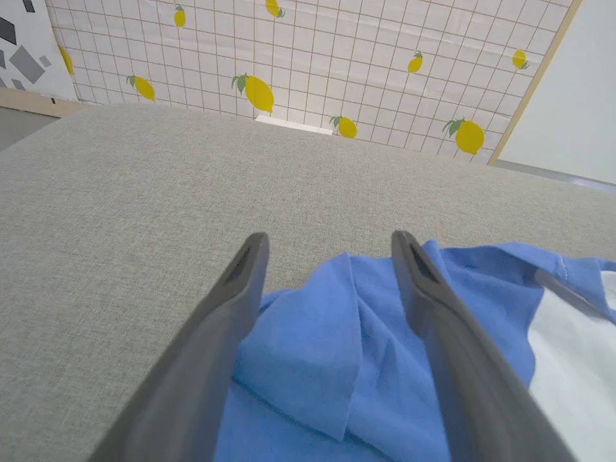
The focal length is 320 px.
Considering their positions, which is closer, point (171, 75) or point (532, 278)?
point (532, 278)

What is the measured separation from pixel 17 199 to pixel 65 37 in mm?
883

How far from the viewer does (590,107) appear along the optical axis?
864 mm

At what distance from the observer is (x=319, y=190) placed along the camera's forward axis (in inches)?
10.62

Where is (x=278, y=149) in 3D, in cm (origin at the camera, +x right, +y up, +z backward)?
(-3.0, 8.5, -32.3)

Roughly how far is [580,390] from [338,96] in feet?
2.573

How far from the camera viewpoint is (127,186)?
0.823 feet

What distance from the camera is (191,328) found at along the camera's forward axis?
71 millimetres

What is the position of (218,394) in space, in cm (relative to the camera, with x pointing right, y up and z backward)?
(-1.9, -3.5, -6.7)

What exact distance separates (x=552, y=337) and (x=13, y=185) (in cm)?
39.9

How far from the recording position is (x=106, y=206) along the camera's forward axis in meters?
0.231

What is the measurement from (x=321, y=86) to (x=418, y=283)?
0.813m

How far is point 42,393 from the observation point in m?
0.141

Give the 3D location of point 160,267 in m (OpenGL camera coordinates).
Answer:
(-0.090, -0.022, -0.195)

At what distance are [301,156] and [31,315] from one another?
9.44 inches

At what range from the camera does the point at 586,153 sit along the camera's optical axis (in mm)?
959

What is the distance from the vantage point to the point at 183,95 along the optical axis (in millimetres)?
873

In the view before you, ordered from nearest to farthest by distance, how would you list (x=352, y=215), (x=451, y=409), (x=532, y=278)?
1. (x=451, y=409)
2. (x=532, y=278)
3. (x=352, y=215)

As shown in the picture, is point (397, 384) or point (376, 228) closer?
point (397, 384)

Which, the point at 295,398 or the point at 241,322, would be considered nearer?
the point at 241,322

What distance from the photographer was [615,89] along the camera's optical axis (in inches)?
32.27

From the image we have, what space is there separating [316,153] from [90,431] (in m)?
0.276

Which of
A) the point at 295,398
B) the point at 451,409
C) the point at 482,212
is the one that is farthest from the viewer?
the point at 482,212
